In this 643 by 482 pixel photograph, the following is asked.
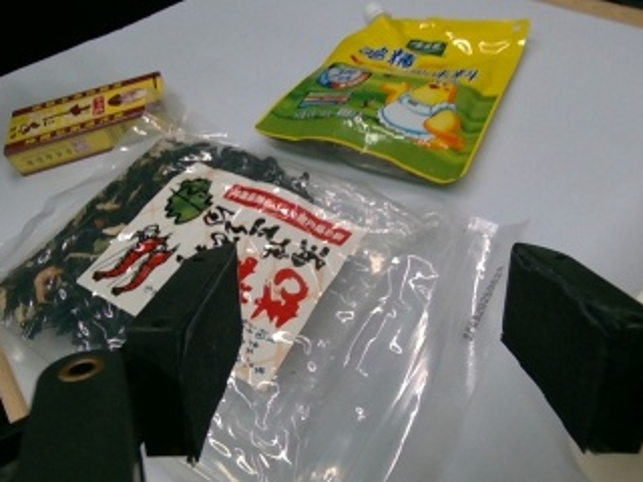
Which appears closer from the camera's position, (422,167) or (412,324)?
(412,324)

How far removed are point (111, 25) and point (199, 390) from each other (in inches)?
28.97

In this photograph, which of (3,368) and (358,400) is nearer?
(358,400)

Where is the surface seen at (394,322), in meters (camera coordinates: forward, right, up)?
(0.219, 0.037, -0.041)

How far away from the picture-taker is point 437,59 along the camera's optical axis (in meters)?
0.356

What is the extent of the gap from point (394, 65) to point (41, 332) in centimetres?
30.5

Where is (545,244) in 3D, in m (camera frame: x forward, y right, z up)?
(0.236, 0.124, -0.002)

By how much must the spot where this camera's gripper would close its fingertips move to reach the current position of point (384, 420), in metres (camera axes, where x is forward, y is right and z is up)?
(0.078, 0.016, -0.072)

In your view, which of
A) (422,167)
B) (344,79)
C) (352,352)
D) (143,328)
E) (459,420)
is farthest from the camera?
(344,79)

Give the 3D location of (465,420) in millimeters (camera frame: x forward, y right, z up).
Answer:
(185, 62, -78)

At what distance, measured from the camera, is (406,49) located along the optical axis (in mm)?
366

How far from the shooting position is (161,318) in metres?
0.070

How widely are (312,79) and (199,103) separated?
102mm

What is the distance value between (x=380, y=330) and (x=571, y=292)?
0.490ft

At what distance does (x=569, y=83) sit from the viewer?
0.324 meters

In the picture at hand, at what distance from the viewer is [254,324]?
0.208 meters

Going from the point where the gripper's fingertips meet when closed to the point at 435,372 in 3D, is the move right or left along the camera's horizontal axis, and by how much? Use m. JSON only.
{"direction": "right", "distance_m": 0.040}

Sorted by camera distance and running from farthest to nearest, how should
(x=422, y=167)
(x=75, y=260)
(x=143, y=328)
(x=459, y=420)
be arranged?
1. (x=422, y=167)
2. (x=75, y=260)
3. (x=459, y=420)
4. (x=143, y=328)

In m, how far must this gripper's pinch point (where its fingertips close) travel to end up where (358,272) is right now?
0.130

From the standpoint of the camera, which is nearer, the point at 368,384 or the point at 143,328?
the point at 143,328

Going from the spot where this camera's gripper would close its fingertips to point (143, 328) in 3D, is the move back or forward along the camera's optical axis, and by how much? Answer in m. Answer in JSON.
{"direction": "back", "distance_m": 0.045}

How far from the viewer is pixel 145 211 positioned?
0.823 feet

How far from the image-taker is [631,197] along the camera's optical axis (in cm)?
24.8

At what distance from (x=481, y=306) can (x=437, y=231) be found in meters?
0.053

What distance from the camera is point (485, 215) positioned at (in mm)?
255

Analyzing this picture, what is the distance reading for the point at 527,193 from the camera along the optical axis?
26.1 cm

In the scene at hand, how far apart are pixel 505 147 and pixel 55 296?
0.931 ft
